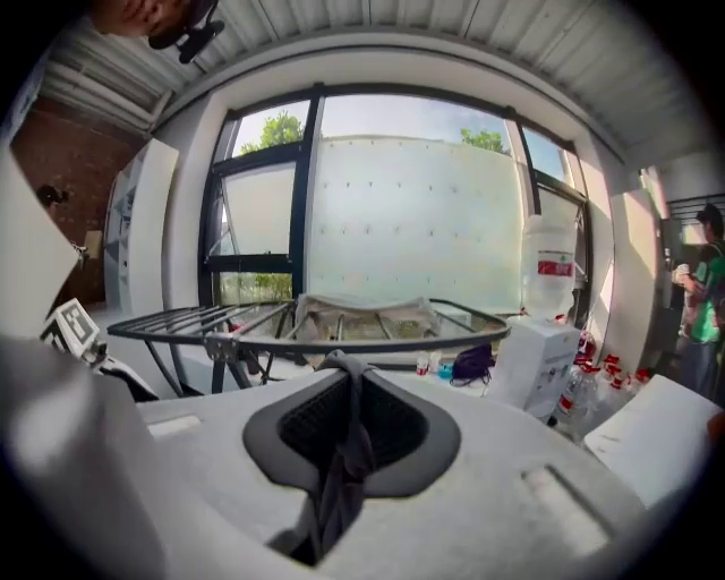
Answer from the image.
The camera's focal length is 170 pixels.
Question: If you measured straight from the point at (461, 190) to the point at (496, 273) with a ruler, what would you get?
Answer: My estimate is 0.626 m.

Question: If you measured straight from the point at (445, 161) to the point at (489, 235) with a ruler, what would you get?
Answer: My estimate is 0.600 m.

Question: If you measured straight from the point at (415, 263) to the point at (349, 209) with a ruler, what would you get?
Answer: My estimate is 0.552 m.

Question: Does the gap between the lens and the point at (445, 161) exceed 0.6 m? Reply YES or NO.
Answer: YES

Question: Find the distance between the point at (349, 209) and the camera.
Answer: Estimated at 1.057 m.

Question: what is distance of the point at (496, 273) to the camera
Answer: Estimated at 1.008 m.

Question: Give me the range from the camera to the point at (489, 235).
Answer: The point at (489, 235) sits about 0.985 m away.

